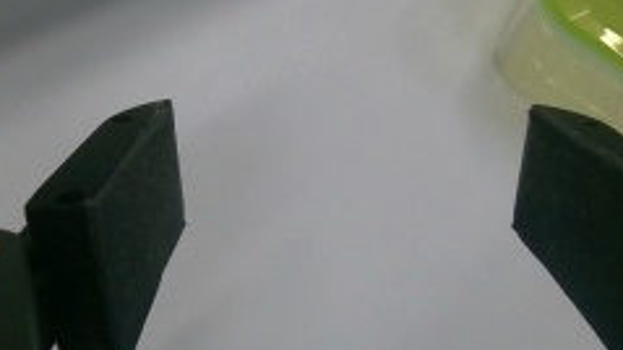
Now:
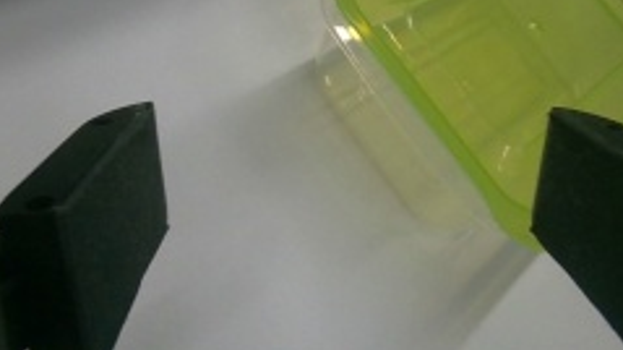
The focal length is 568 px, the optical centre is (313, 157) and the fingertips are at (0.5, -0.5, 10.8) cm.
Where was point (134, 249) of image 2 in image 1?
[155, 243]
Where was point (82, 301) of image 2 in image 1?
[109, 293]
